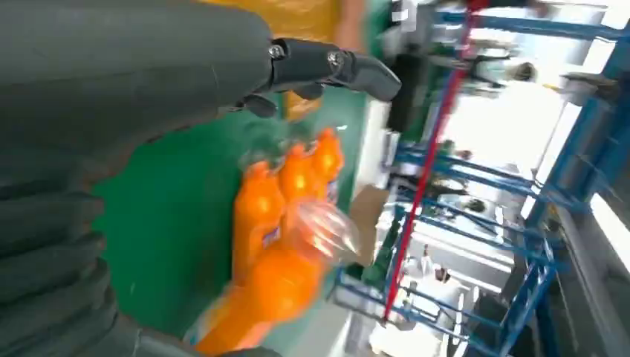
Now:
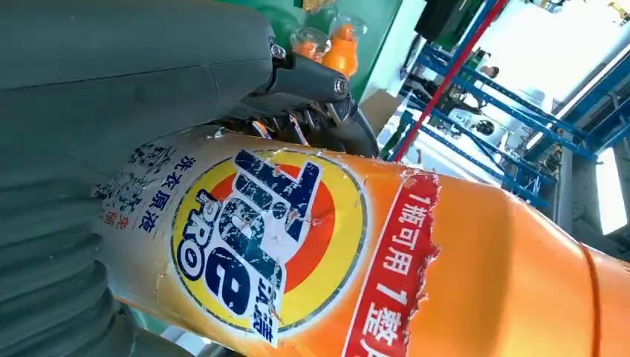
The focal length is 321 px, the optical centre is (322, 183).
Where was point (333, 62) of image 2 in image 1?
[319, 162]
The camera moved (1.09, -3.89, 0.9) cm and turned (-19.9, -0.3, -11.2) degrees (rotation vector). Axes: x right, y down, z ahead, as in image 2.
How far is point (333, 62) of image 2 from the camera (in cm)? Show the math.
In image 1: (319, 162)
Lens distortion: small
Corrected for the turn = (319, 162) rotated by (19.9, 0.3, 11.2) degrees = (337, 43)
Shift in y = 43 - 62 = -19 px
Pixels from centre = 43 - 183 = -140 px
Depth = (focal length · move down - pixels from centre · move ahead) / shift = (321 · (-3.89) - (-140) · 0.9) / (-19) = (-1248.69 - (-126)) / (-19) = -1122.69 / (-19) = 59.1 cm
